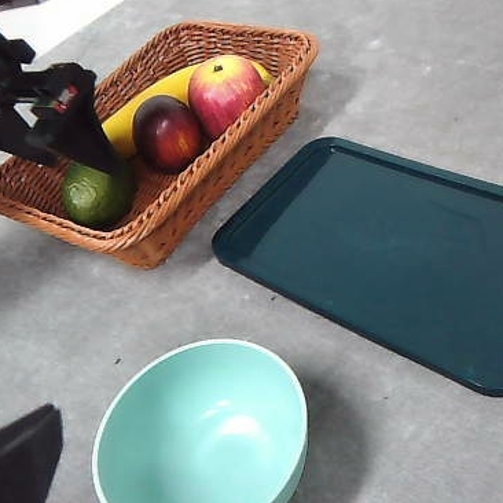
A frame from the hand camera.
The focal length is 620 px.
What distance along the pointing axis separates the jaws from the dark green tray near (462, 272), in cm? 29.8
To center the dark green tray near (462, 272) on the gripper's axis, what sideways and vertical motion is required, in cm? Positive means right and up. [+12.0, -8.3]
